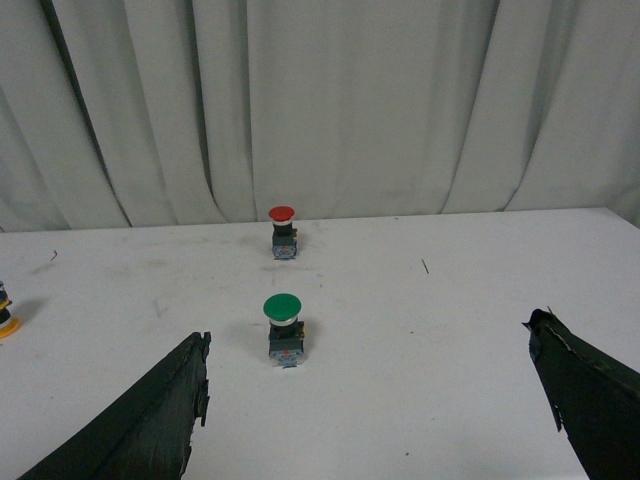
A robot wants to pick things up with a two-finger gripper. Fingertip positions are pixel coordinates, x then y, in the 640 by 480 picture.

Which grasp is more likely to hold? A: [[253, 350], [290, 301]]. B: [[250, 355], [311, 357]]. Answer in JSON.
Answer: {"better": "A", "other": "misses"}

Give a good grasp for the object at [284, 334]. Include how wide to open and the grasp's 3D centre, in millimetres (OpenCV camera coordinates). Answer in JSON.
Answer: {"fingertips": [[255, 328], [312, 326]], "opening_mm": 59, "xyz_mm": [-38, 85, 411]}

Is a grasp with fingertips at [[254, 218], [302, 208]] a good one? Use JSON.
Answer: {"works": false, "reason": "misses"}

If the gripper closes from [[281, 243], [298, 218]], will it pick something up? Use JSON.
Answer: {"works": true}

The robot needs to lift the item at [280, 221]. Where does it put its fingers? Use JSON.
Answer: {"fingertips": [[263, 231], [302, 228]]}

